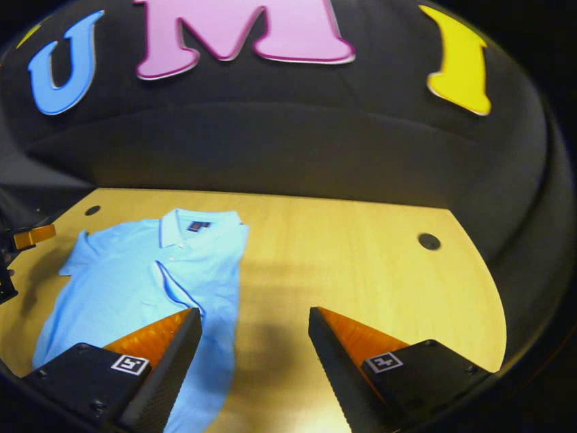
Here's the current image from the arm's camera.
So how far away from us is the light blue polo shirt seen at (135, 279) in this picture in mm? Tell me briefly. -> Its depth is about 275 mm.
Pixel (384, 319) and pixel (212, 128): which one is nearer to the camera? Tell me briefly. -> That would be pixel (384, 319).
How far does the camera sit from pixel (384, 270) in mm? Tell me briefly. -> Roughly 312 mm.
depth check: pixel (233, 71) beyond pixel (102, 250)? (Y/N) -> N
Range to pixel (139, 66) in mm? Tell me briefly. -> I'd say 224 mm.
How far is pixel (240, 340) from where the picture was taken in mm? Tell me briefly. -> The camera is 218 mm from pixel (240, 340).
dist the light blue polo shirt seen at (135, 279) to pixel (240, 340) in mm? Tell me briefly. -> About 206 mm, straight-line.
